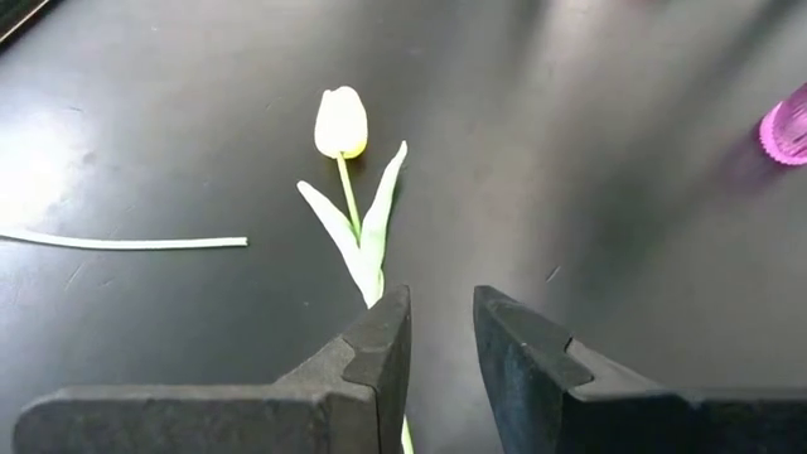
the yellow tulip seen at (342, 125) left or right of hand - left
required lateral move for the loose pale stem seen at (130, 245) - left
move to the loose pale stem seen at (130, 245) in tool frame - left: 18.6 cm, then down: 4.1 cm, then forward: 14.1 cm
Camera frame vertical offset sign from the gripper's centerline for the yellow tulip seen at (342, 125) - up
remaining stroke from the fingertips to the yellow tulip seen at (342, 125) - 18.0 cm
